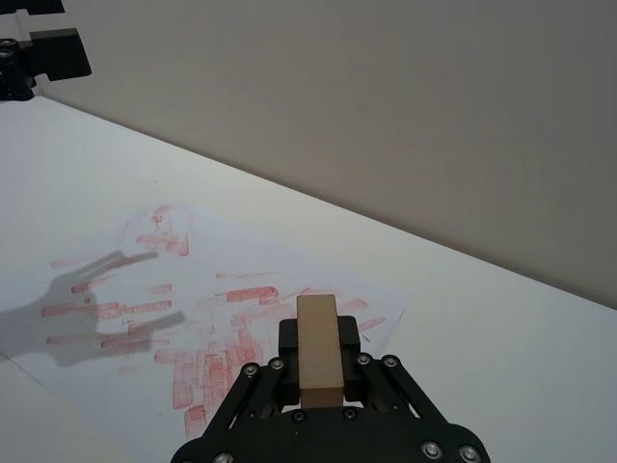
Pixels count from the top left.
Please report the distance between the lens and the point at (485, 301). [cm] 32.3
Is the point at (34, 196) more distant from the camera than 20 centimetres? yes
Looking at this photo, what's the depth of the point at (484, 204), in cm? 34.5
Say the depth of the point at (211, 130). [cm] 50.1
